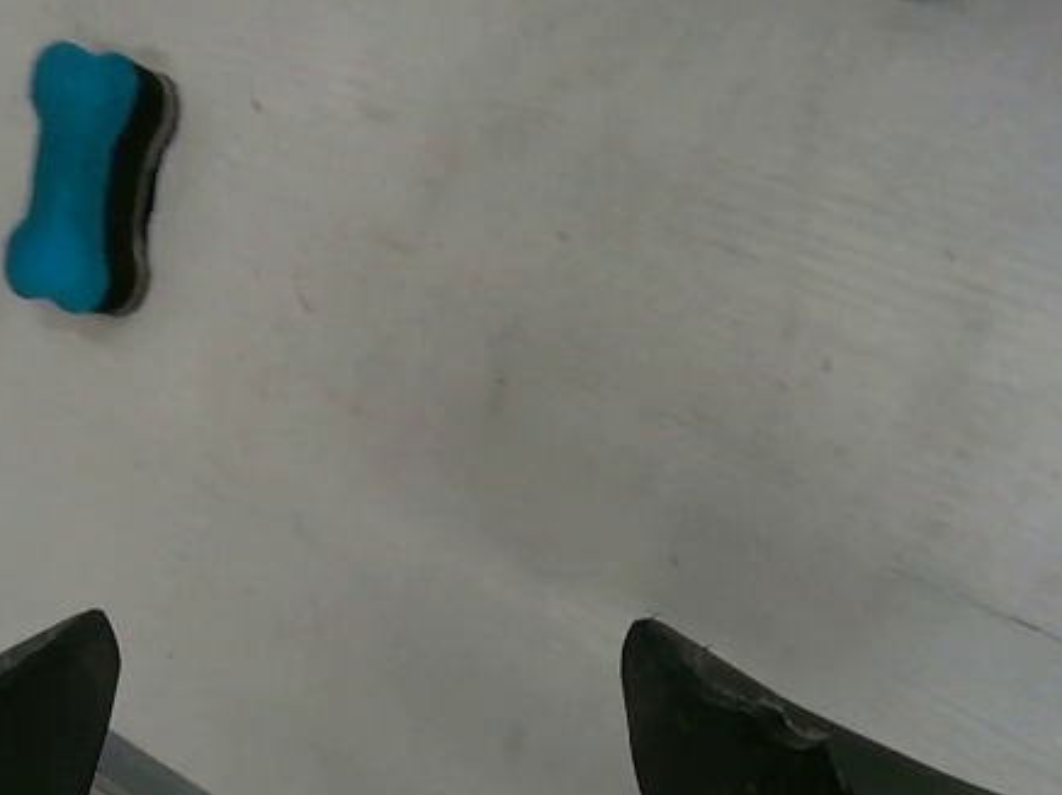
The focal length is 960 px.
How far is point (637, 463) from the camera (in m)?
0.240
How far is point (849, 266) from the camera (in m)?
0.215
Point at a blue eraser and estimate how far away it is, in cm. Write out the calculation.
Position in the image: (105, 110)
Endpoints: (69, 309), (111, 55)
Apparent size = sqrt((111 - 69)**2 + (309 - 55)**2) = 257 px
Real size ~ 7.0 cm
Depth = focal length * real size / apparent size = 960 * 7.0 / 257 = 26.1 cm
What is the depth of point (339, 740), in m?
0.285
